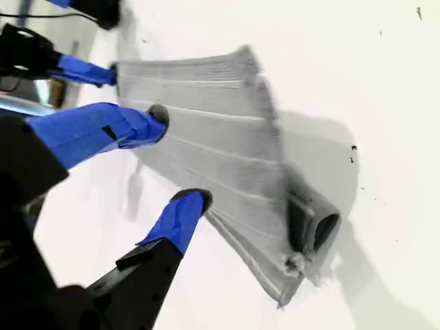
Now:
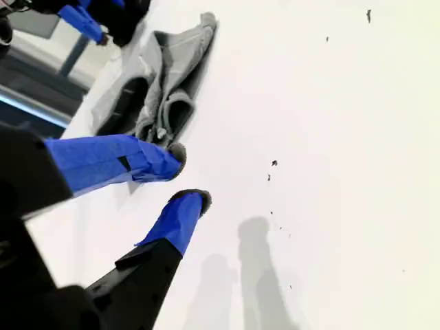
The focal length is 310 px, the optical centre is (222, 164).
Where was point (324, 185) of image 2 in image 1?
[407, 158]
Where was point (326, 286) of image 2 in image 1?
[426, 230]
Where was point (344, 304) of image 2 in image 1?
out of view
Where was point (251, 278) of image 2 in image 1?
[357, 234]
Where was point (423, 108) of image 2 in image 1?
out of view
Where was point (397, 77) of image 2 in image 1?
out of view
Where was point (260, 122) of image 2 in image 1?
[327, 108]
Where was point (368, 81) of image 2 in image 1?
[429, 70]
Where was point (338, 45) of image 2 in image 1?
[391, 35]
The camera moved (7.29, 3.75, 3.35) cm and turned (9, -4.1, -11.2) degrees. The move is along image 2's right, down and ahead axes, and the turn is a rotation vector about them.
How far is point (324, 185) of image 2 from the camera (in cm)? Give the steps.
In image 1: (407, 158)
Lens distortion: small
Without the rotation = (407, 158) rotated by (-9, 4.1, 11.2) degrees = (435, 249)
Parallax in x = 435 - 324 = 111 px
Pixels from centre = 435 - 222 = 213 px
Depth = (focal length * move right - pixels from centre * move ahead) / parallax = (310 * 7.29 - 213 * 3.35) / 111 = (2259.9 - 713.55) / 111 = 1546.35 / 111 = 13.9 cm
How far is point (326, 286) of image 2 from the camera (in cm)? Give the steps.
In image 1: (426, 230)
Lens distortion: small
Without the rotation = (426, 230) rotated by (-9, 4.1, 11.2) degrees = (449, 334)
Parallax in x = 449 - 326 = 123 px
Pixels from centre = 449 - 222 = 227 px
Depth = (focal length * move right - pixels from centre * move ahead) / parallax = (310 * 7.29 - 227 * 3.35) / 123 = (2259.9 - 760.45) / 123 = 1499.45 / 123 = 12.2 cm
